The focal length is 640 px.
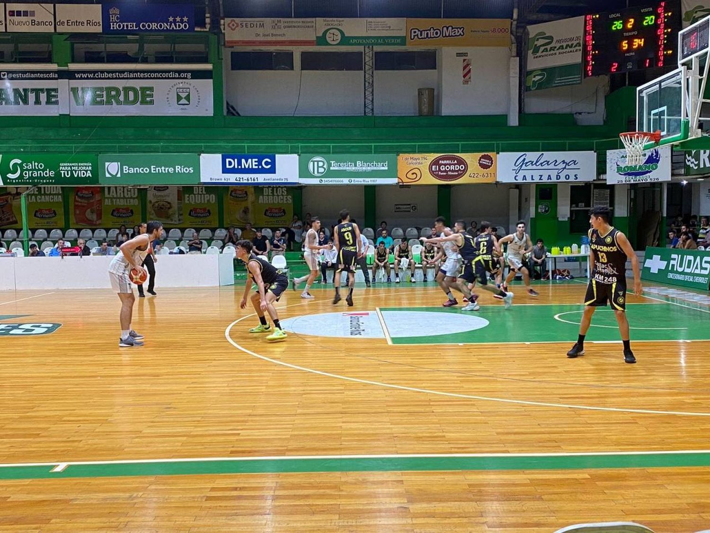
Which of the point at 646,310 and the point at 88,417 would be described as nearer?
the point at 88,417

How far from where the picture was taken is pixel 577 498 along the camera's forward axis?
148 inches

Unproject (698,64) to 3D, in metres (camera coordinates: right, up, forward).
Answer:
(5.89, 3.46, 10.90)

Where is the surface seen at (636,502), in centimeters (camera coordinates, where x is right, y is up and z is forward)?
(163, -137, 368)

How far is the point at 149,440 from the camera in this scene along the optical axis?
16.1 feet

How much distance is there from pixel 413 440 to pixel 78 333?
288 inches

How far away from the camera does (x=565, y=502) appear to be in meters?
3.70

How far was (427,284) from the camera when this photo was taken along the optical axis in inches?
731

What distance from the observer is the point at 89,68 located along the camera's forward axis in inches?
971

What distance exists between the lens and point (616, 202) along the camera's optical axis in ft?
77.3

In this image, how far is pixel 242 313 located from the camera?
1244 centimetres

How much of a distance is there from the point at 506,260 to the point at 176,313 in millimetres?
10342

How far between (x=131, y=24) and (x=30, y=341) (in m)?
17.5

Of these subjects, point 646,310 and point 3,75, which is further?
point 3,75

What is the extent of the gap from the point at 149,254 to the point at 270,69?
1337 cm

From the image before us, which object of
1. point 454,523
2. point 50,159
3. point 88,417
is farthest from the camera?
point 50,159

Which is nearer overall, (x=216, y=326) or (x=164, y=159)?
(x=216, y=326)

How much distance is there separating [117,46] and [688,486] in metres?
26.2

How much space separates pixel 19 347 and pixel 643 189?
898 inches

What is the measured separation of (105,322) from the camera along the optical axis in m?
11.5

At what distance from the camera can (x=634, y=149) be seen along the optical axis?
12.8 metres

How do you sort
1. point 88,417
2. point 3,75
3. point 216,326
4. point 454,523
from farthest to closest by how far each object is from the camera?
point 3,75, point 216,326, point 88,417, point 454,523

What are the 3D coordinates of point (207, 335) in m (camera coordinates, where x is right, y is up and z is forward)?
(-2.32, -1.08, 9.98)
